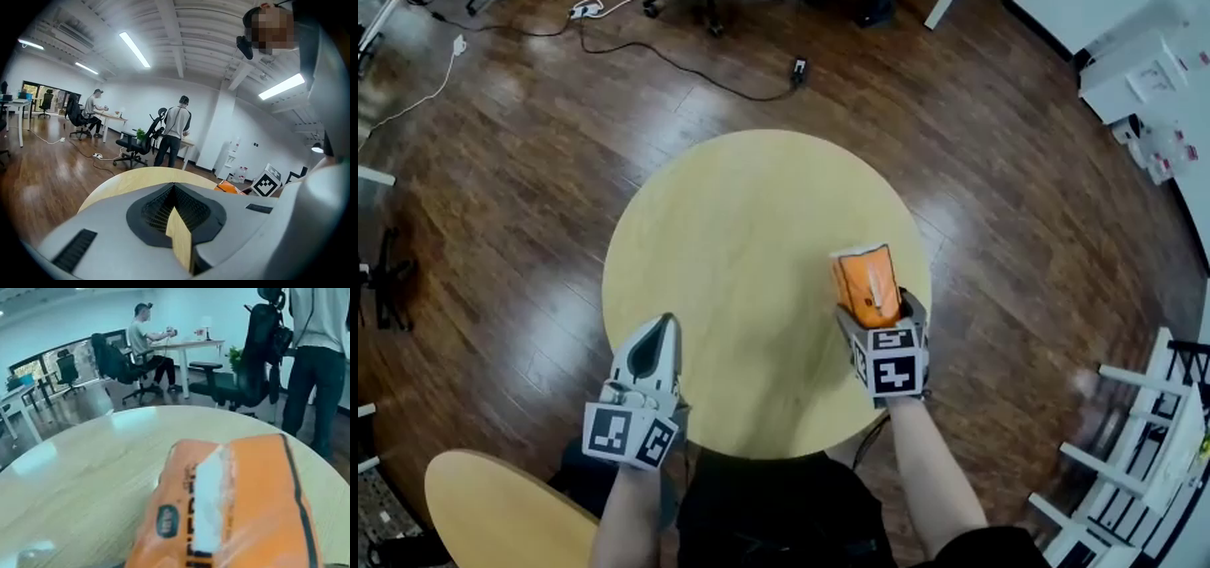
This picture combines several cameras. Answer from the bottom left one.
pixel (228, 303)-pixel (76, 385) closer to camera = pixel (228, 303)
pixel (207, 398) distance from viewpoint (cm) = 283
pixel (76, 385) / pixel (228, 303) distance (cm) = 489
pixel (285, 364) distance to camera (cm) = 246
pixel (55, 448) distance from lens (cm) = 33
